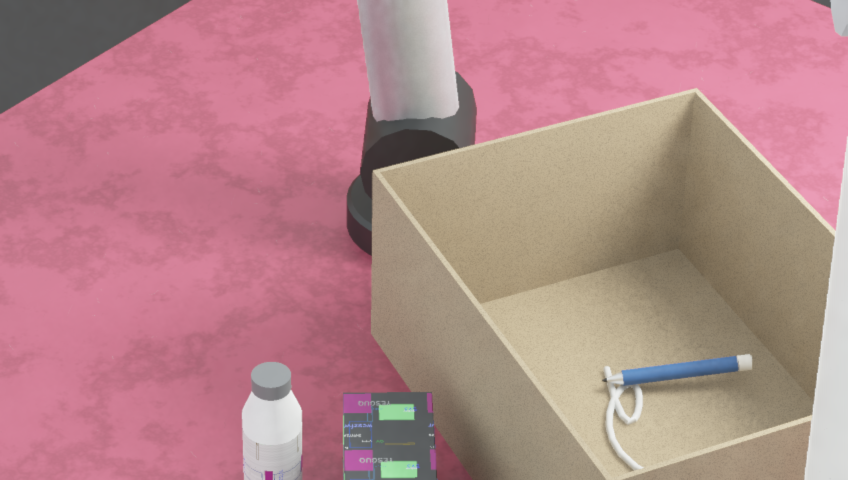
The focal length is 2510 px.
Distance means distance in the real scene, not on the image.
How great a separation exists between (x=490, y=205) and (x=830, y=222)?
0.35 m

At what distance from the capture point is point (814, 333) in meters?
2.03

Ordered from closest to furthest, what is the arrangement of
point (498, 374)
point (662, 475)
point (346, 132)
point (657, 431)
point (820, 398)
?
point (820, 398)
point (662, 475)
point (498, 374)
point (657, 431)
point (346, 132)

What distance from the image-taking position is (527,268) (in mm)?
2149

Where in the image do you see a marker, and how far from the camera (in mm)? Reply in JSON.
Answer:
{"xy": [682, 370], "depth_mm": 2052}

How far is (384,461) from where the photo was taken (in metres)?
1.88

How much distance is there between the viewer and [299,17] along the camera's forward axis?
250.9 cm

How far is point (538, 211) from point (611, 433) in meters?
0.21

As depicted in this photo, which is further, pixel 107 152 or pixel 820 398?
pixel 107 152

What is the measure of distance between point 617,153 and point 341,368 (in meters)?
0.29

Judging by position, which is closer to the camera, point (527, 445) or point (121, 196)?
point (527, 445)

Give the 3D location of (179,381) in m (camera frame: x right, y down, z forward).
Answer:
(-0.201, 0.116, 2.064)

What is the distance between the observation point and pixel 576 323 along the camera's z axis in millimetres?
2130

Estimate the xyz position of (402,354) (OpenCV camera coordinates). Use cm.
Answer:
(-1.8, 9.4, 205.8)

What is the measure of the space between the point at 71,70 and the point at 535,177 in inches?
62.24

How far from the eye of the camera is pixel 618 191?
2.14 meters

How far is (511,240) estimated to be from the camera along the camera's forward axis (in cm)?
212.1

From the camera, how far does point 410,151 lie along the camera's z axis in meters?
2.12
